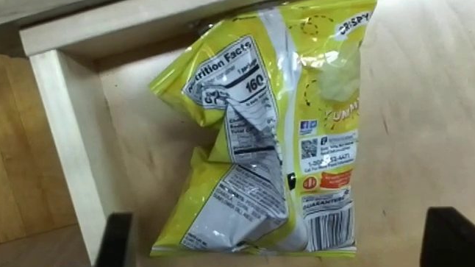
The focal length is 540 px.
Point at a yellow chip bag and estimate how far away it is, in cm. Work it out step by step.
Location: (263, 79)
Opposite edges: (262, 252), (263, 8)
Size in the image = √((263 - 262)² + (252 - 8)²) = 244 px
Real size ≈ 12.3 cm
Depth = focal length · real size / size in the image = 540 · 12.3 / 244 = 27.2 cm
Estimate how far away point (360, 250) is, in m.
0.33
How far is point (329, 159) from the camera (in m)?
0.28
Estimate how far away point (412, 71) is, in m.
0.32
